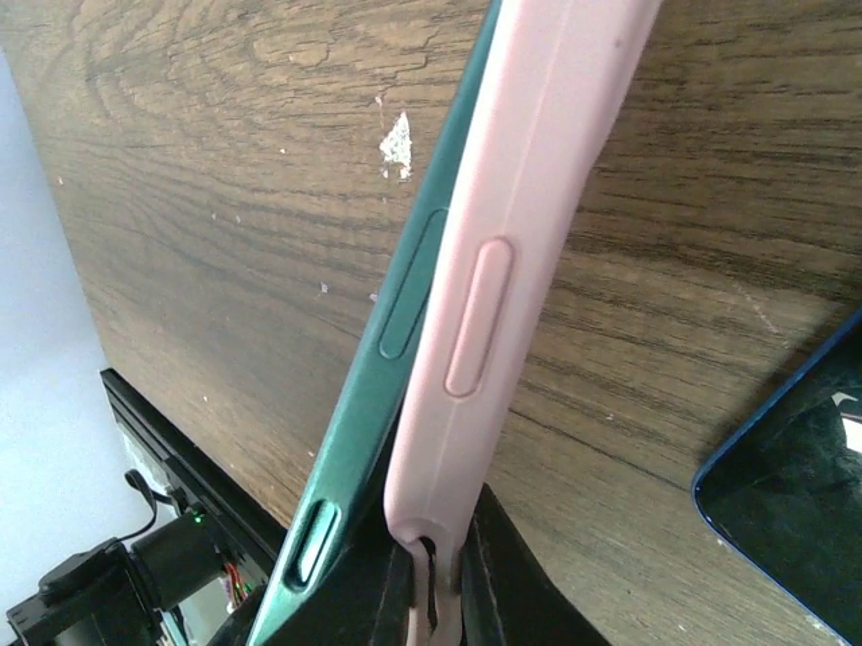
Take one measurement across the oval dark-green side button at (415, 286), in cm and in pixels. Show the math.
Physical size ~ 1.9 cm
Edges: (388, 359), (445, 209)
Size in pixels = sqrt((445 - 388)**2 + (359 - 209)**2) = 160 px
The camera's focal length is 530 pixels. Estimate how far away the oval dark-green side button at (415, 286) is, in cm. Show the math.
Depth = focal length * physical size / size in pixels = 530 * 1.9 / 160 = 6.3 cm
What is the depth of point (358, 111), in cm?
17.1
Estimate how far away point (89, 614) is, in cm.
36.6
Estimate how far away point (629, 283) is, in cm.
12.6
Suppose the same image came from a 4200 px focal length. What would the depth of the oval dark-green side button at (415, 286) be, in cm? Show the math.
Depth = focal length * physical size / size in pixels = 4200 * 1.9 / 160 = 49.9 cm
